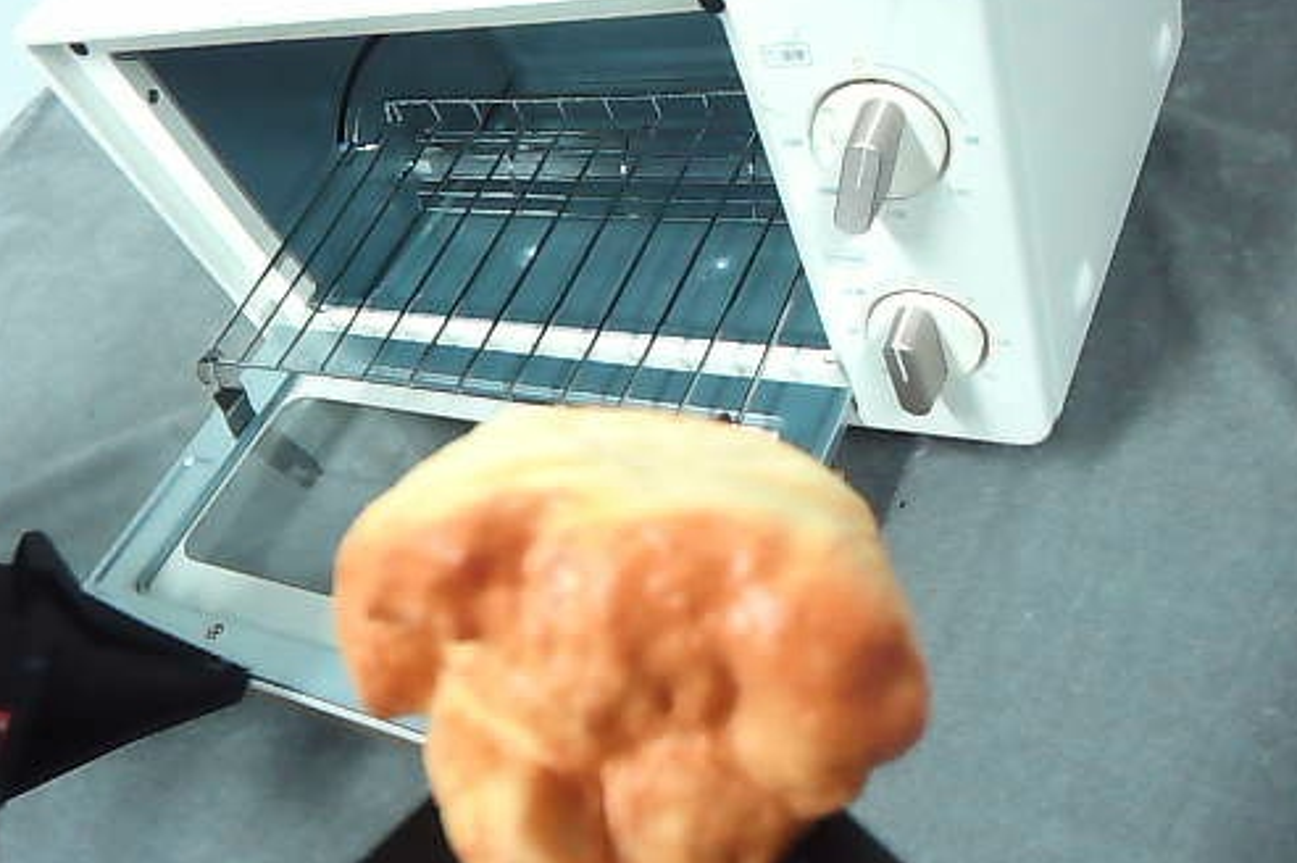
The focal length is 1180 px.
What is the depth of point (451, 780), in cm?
8.8
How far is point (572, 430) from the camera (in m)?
0.10
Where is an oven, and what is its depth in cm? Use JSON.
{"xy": [969, 93], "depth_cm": 28.3}
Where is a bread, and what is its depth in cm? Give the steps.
Location: (632, 709)
Endpoints: (445, 826), (890, 567)
Size in pixels = sqrt((890 - 445)**2 + (826 - 567)**2) = 515 px
Real size ~ 3.8 cm
Depth = focal length * real size / size in pixels = 1180 * 3.8 / 515 = 8.7 cm
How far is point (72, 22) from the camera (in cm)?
42.6
